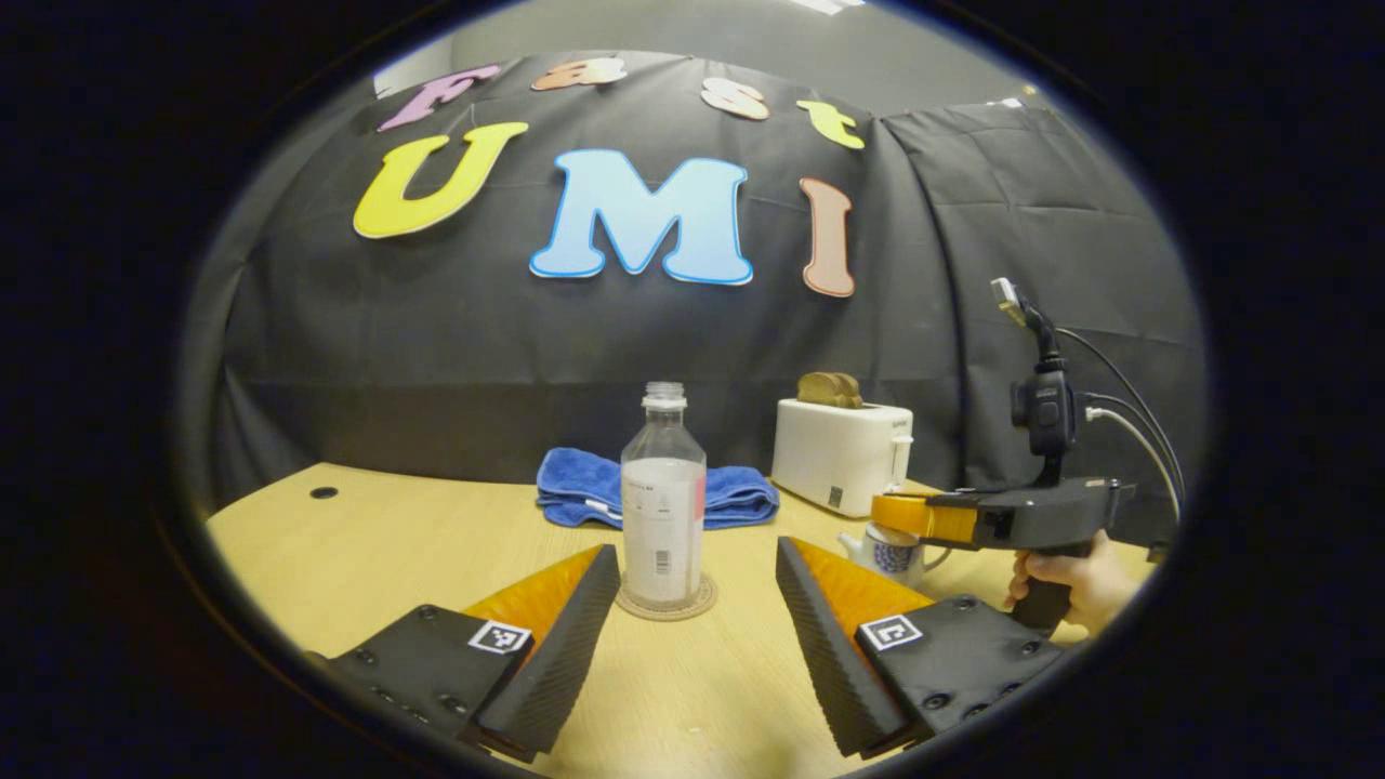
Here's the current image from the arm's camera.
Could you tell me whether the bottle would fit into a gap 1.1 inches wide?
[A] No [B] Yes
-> [A] No
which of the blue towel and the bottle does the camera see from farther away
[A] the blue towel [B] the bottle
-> [A] the blue towel
